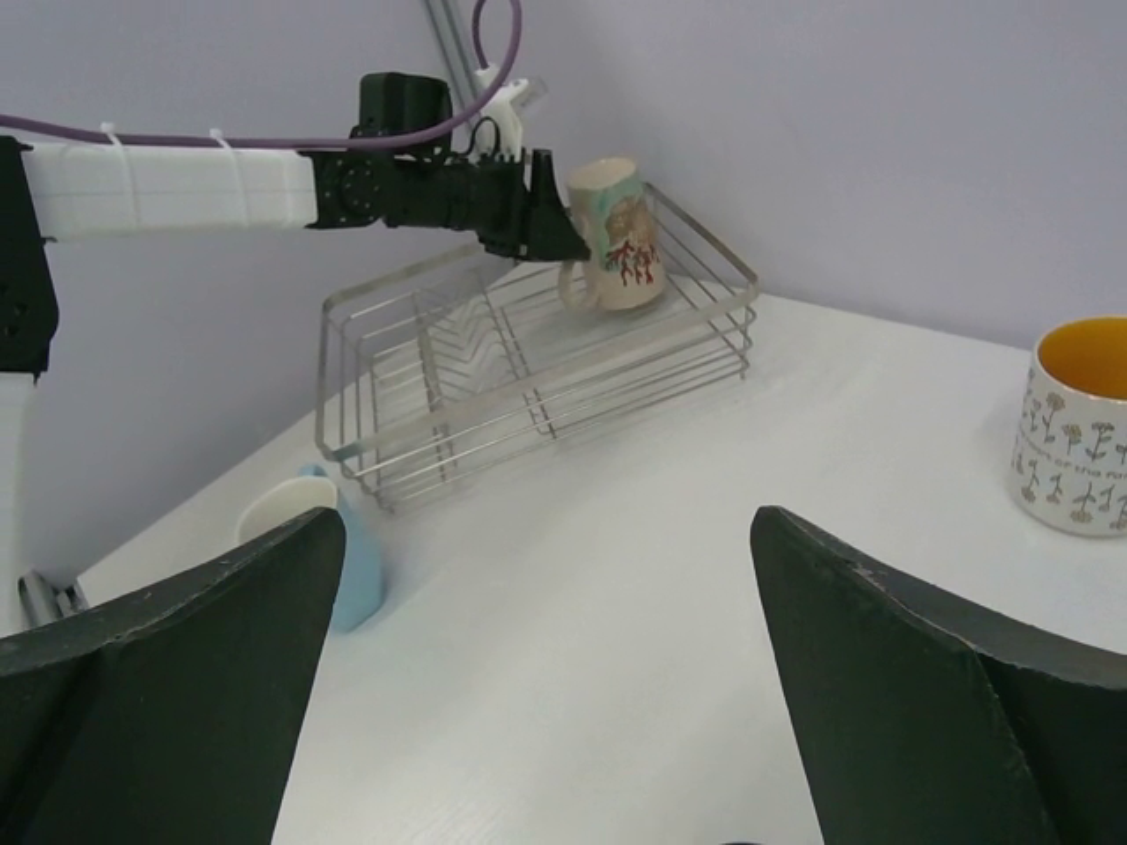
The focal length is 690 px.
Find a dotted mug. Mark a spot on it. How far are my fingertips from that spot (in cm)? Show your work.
Where the fingertips would meet: at (546, 522), depth: about 14.9 cm
Dotted mug: at (1078, 423), depth: about 39.8 cm
Forward = object depth - fingertip depth = 39.8 - 14.9 = 24.9 cm
Right of the fingertips: about 30.5 cm
Down from the fingertips: about -2.3 cm
Distance = sqrt(forward^2 + right^2 + down^2) = sqrt(24.9^2 + 30.5^2 + (-2.3)^2) = 39.4 cm
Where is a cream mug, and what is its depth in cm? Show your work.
Location: (608, 229)
Edges: (612, 159), (612, 310)
Span in pixels = 310 - 159 = 151 px
True span: about 15.4 cm
Distance from the camera = focal length * true span / span in pixels = 690 * 15.4 / 151 = 70.4 cm
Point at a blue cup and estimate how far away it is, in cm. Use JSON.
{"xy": [360, 571], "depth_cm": 53.2}
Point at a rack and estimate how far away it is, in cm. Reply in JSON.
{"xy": [529, 379], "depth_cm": 62.5}
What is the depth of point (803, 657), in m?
0.121
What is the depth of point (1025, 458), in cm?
45.3
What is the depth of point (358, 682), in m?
0.515
